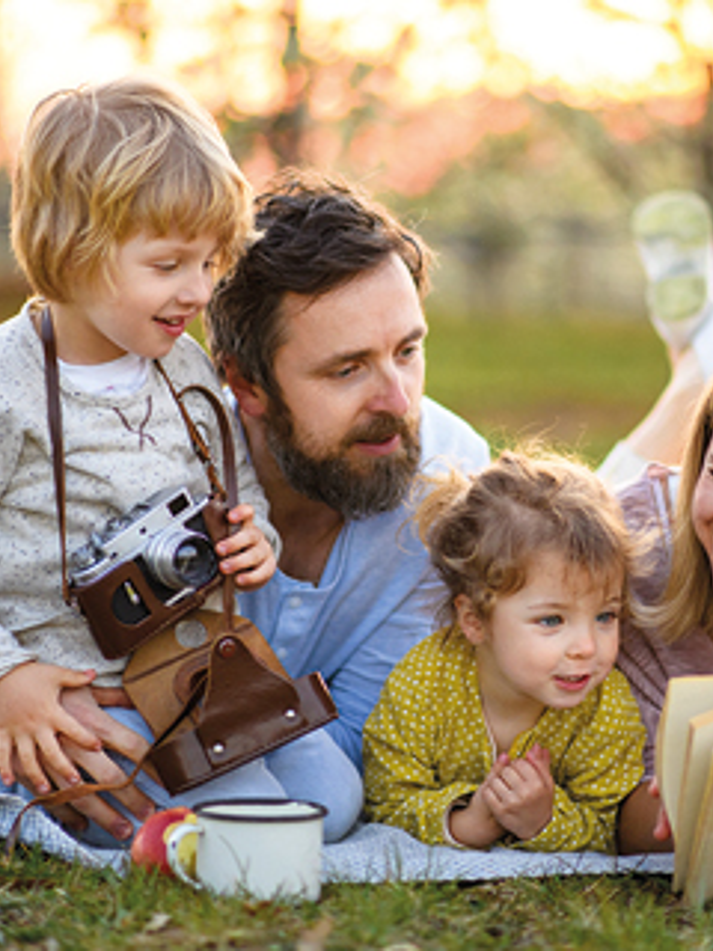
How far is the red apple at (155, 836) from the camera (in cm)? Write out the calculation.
Endpoints: (168, 808), (149, 871)
Physical size ~ 13.5 cm
Apparent size = sqrt((168 - 149)**2 + (871 - 808)**2) = 66 px
Focal length ~ 1310 px
Distance from the camera = focal length * physical size / apparent size = 1310 * 13.5 / 66 = 268.0 cm
